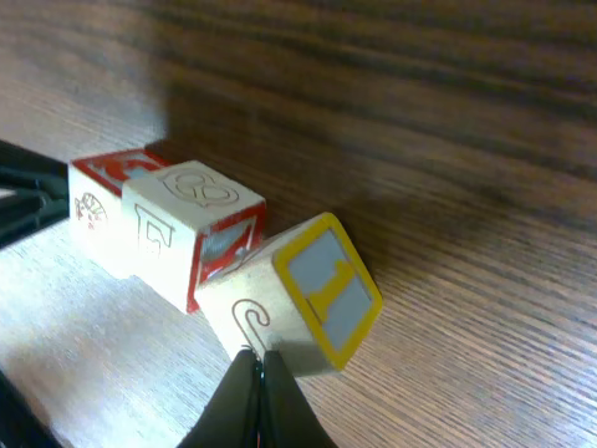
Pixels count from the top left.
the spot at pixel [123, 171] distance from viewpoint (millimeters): 127
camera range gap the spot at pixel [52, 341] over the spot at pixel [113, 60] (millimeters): 119
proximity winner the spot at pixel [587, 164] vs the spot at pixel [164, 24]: spot at pixel [587, 164]
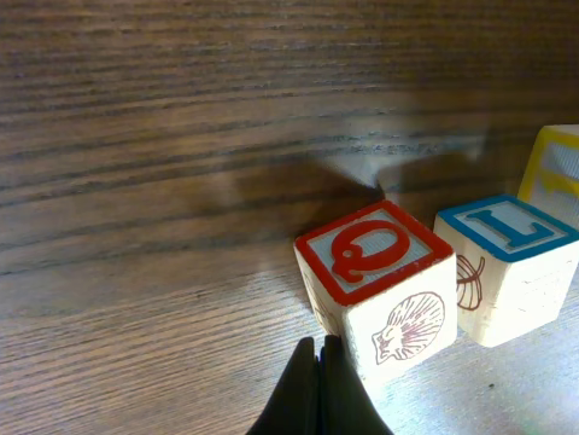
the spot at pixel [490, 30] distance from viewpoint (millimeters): 97
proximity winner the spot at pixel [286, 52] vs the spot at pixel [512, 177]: spot at pixel [286, 52]
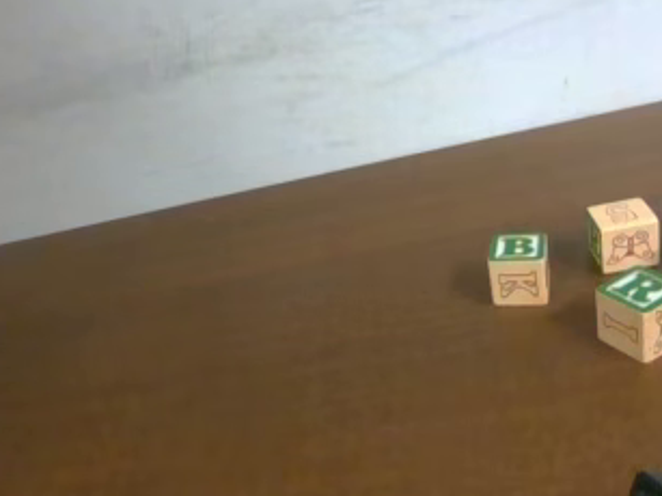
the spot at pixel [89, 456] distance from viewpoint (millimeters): 371
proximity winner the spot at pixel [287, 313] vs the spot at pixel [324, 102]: spot at pixel [287, 313]
